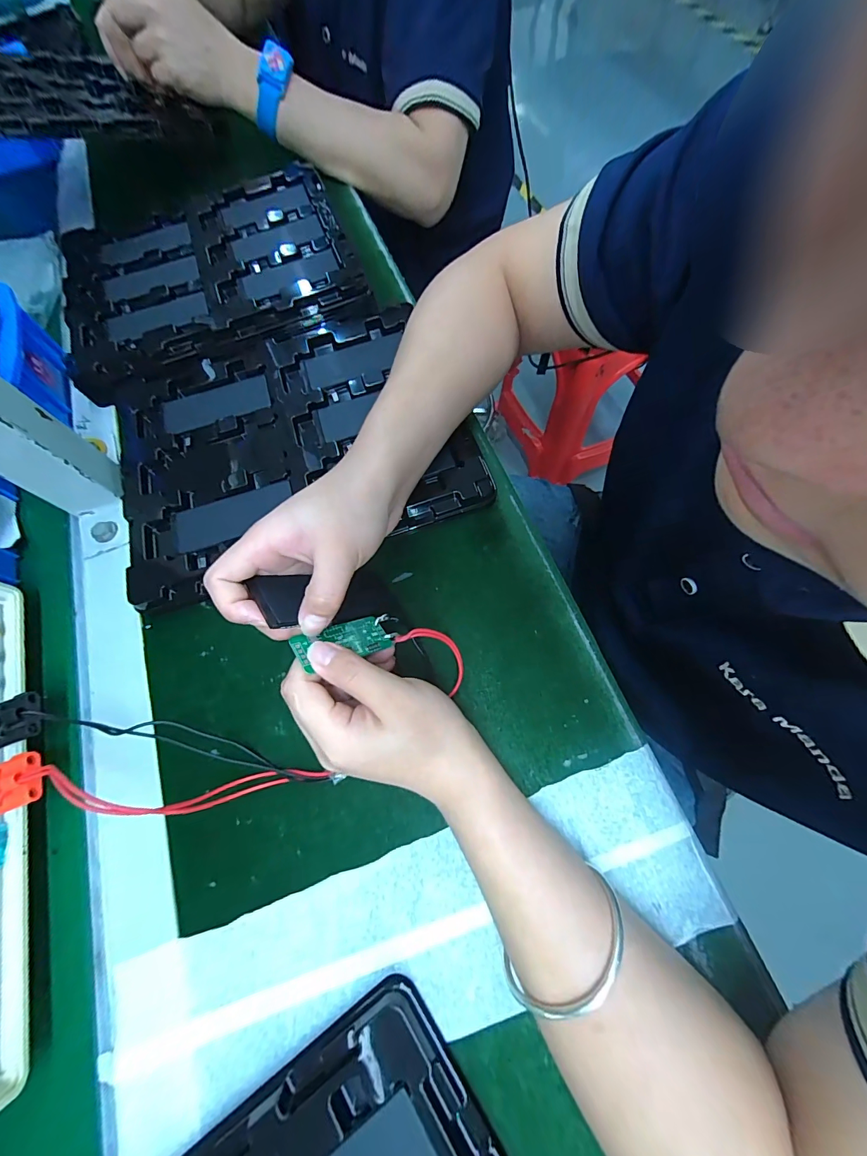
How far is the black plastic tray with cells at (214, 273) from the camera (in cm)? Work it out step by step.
Endpoints: (71, 367), (353, 247)
Real size ≈ 30.1 cm
Size in pixels = √((353 - 71)² + (367 - 247)²) = 306 px
Focal length ≈ 400 px
Distance = focal length × real size / size in pixels = 400 × 30.1 / 306 = 39.3 cm
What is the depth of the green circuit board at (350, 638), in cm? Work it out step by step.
Endpoints: (299, 663), (395, 634)
Real size ≈ 5.7 cm
Size in pixels = √((395 - 299)² + (663 - 634)²) = 100 px
Distance = focal length × real size / size in pixels = 400 × 5.7 / 100 = 22.8 cm
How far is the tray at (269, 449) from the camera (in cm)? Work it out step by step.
Endpoints: (126, 591), (489, 471)
Real size ≈ 31.7 cm
Size in pixels = √((489 - 126)² + (591 - 471)²) = 382 px
Distance = focal length × real size / size in pixels = 400 × 31.7 / 382 = 33.2 cm
